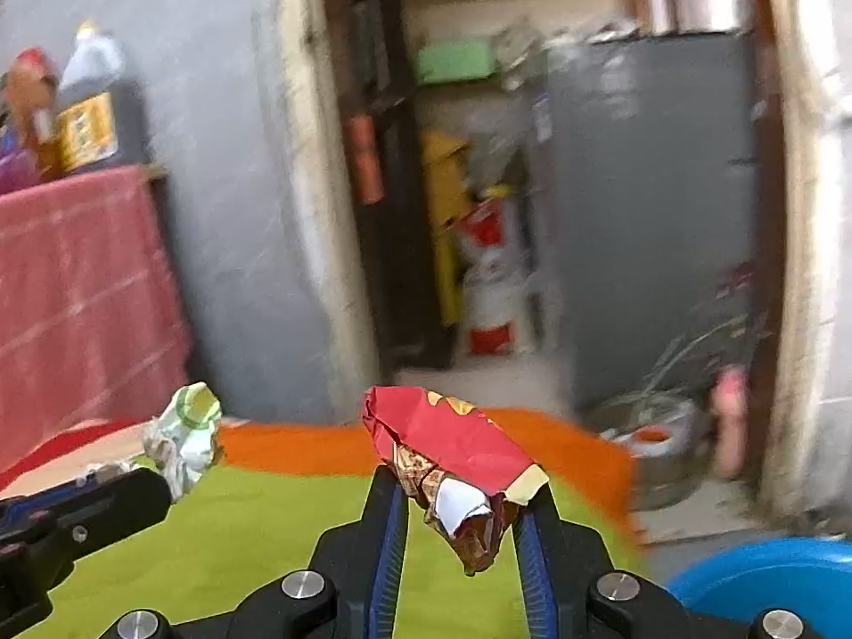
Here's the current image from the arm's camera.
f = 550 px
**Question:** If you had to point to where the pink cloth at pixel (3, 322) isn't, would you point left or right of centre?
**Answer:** Right

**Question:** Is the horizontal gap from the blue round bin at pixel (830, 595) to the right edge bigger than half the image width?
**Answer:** No

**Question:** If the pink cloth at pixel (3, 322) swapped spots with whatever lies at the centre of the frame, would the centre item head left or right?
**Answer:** Left

